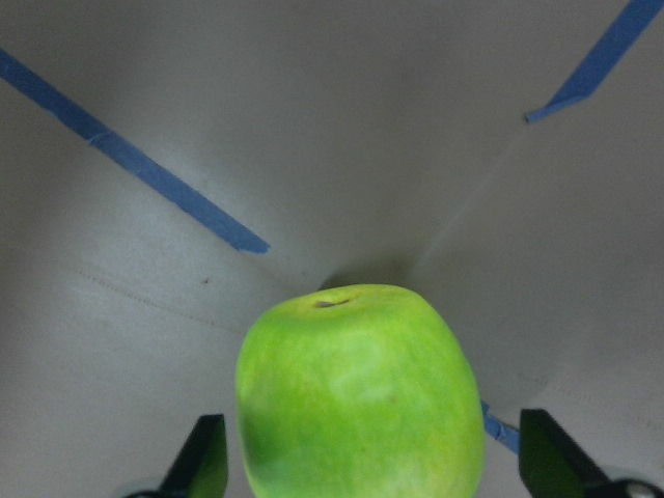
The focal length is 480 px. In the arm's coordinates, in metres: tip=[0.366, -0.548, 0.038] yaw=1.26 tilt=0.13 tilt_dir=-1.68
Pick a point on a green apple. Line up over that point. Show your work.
Green apple: pixel (358, 398)
Going straight down, the gripper lands at: (369, 422)
Offset right in the image ≈ -0.001 m
Offset up in the image ≈ 0.023 m
Image right, in the arm's axes = (cos(yaw), sin(yaw)) = (cos(1.26), sin(1.26)) = (0.306, 0.952)
Image up, in the arm's axes = (-sin(yaw), cos(yaw)) = (-0.952, 0.306)
Move = offset right · image right + offset up · image up = -0.001 · (0.306, 0.952) + 0.023 · (-0.952, 0.306) = (-0.022, 0.006) m
New position = tip + move = (0.366, -0.548) + (-0.022, 0.006) = (0.344, -0.542) m
Distance to move = √((-0.022)² + 0.006²) = 0.023 m
Already lined up (within 0.02 m)? 0.023 ≥ 0.02, so no
